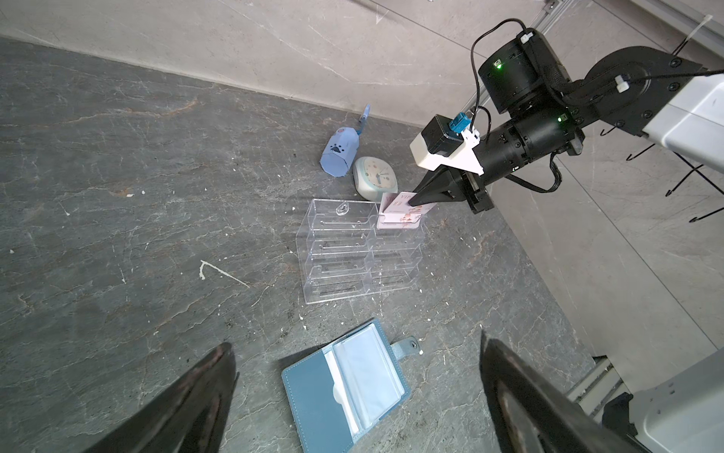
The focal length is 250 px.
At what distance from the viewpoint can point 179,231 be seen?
33.8 centimetres

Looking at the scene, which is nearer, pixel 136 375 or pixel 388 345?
pixel 136 375

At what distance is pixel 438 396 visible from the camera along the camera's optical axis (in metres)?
0.375

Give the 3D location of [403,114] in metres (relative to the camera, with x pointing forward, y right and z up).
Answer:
(0.789, 0.131, 0.293)

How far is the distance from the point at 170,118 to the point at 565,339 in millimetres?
898

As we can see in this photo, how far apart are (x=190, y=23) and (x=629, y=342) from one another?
1100mm

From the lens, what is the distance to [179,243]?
33.0 cm

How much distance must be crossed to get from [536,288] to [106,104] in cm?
92.1

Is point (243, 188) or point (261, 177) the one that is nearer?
point (243, 188)

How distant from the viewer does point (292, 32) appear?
51.8 cm

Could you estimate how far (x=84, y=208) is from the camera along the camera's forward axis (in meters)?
0.304

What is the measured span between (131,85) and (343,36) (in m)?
0.405

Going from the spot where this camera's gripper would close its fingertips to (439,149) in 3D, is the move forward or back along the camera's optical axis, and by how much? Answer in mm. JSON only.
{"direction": "forward", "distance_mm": 167}

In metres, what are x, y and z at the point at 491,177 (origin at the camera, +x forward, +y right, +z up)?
(0.317, 0.163, 0.044)

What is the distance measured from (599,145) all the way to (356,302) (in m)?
0.677

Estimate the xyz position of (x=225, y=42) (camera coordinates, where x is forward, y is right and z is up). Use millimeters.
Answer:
(493, -265, 313)

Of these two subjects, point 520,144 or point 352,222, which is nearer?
point 520,144

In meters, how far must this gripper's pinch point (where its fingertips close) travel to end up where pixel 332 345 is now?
0.275

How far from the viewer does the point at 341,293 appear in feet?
1.287

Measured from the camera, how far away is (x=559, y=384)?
494 mm

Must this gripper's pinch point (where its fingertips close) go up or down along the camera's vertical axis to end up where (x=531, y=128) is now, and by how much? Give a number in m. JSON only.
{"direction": "up", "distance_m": 0.143}

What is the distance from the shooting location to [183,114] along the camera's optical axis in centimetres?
43.8

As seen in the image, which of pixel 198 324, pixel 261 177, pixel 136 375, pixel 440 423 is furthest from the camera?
pixel 261 177

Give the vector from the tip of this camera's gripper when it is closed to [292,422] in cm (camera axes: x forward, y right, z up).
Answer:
(19.2, -7.7, -16.8)

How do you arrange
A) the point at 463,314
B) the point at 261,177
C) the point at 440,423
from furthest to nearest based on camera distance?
the point at 463,314 → the point at 261,177 → the point at 440,423

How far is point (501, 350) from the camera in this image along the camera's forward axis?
85 millimetres

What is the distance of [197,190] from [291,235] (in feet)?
0.489
